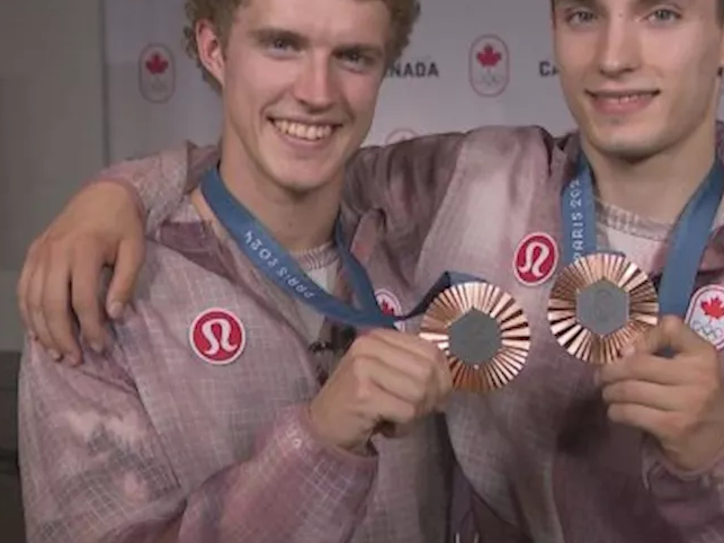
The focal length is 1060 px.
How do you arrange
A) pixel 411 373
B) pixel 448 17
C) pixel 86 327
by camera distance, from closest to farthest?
pixel 411 373 → pixel 86 327 → pixel 448 17

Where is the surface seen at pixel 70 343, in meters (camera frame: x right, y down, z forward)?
(-0.32, 0.08, 1.20)

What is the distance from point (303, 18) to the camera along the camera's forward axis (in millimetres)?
1223

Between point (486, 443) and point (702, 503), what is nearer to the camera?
point (702, 503)

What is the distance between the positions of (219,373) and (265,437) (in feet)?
0.63

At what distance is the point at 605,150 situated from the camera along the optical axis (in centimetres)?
126

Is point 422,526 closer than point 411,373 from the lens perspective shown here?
No

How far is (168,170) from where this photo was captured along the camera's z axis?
143 cm

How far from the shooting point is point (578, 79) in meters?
1.25

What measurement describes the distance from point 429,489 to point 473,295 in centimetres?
37

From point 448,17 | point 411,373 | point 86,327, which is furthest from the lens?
point 448,17

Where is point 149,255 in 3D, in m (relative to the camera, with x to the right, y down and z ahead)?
(-0.26, -0.02, 1.32)

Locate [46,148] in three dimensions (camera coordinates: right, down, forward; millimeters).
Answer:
(-1752, -692, 6094)

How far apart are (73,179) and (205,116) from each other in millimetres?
1069

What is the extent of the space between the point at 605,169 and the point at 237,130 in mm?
464

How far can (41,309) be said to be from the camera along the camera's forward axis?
47.7 inches

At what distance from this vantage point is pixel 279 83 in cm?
125

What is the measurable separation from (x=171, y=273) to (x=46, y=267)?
0.14 m

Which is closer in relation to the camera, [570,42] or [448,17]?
[570,42]

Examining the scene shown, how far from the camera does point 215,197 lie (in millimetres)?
1343

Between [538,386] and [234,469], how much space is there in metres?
0.43

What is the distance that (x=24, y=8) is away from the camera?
19.9 feet

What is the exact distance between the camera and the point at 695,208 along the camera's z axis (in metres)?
1.27
